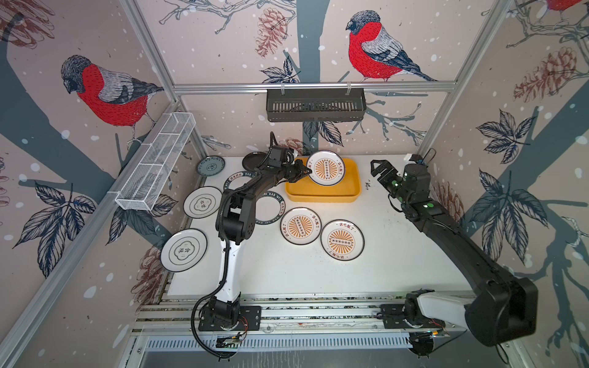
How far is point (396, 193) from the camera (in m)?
0.67
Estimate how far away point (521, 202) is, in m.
0.67
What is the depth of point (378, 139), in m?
1.19
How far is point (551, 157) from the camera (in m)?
0.57
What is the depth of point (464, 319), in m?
0.46
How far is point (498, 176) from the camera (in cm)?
74.6
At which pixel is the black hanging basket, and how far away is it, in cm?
(292, 107), 107.1 cm
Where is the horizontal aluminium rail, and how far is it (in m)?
(281, 86), 0.915 m
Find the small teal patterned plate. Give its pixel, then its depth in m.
(211, 165), 1.203 m
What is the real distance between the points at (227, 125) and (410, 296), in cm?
103.3
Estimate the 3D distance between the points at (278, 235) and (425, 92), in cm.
89.7
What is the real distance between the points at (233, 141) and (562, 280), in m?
1.29
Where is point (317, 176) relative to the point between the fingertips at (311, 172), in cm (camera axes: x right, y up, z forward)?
2.7, -1.9, -0.1
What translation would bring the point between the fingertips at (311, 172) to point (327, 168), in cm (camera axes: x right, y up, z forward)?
7.5, 1.6, 1.6
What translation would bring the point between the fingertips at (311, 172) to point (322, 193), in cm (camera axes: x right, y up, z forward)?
5.0, -9.4, -0.9
